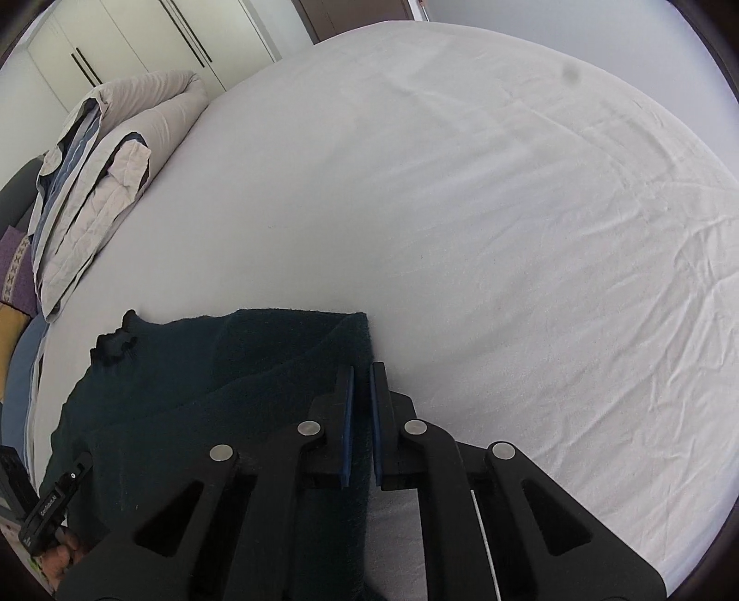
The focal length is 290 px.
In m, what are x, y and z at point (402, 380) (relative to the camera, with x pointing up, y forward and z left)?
(-0.034, 0.120, -0.017)

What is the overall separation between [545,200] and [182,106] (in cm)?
93.9

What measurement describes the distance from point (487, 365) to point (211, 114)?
2.901 ft

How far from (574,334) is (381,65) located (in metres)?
0.442

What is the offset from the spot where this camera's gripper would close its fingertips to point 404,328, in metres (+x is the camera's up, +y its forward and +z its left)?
(0.024, 0.001, -0.018)

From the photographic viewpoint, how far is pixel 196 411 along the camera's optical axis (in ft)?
0.434

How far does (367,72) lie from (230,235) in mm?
321

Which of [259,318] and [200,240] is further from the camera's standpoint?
[200,240]

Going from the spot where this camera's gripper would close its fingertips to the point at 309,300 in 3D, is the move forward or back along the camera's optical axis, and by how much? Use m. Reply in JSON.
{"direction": "forward", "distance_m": 0.029}

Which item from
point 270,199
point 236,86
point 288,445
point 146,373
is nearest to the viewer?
point 288,445

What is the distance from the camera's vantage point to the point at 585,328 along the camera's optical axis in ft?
0.321

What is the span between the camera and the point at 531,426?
0.298 feet

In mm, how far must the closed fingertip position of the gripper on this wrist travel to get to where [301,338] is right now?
37

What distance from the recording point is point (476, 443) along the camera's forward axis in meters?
0.096

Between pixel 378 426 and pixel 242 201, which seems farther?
pixel 242 201

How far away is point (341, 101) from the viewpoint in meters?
0.291

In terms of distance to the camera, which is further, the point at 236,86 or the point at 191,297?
the point at 236,86

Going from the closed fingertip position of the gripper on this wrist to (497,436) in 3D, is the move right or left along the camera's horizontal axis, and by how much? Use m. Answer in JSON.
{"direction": "right", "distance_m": 0.052}

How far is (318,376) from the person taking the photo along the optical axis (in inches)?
4.71

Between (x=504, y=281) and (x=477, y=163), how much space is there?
9.2cm

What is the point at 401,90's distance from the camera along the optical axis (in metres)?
0.255

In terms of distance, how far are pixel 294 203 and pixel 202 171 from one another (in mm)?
252

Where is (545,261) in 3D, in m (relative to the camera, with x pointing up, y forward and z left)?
(0.019, 0.119, -0.089)

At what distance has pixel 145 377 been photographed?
0.168 m

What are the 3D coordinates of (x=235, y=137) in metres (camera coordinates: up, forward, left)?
(0.258, 0.366, 0.200)

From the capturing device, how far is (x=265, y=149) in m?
0.288

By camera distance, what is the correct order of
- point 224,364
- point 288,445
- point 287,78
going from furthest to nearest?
point 287,78, point 224,364, point 288,445
